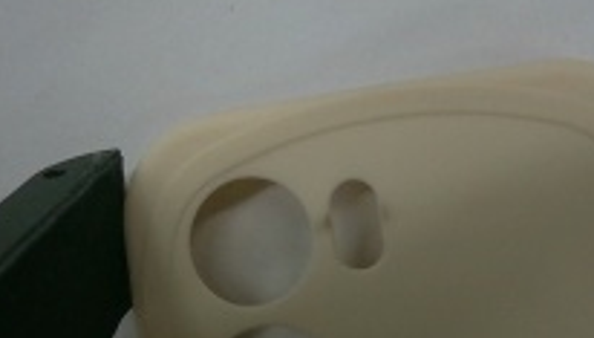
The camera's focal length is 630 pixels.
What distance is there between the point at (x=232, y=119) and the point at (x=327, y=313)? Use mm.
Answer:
28
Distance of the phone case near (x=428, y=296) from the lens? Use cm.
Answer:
8.1
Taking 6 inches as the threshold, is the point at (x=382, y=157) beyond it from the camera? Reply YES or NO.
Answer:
NO
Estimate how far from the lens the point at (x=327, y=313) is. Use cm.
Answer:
8.2
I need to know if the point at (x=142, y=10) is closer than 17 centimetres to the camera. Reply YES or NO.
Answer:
YES
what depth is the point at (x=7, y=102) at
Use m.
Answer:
0.108
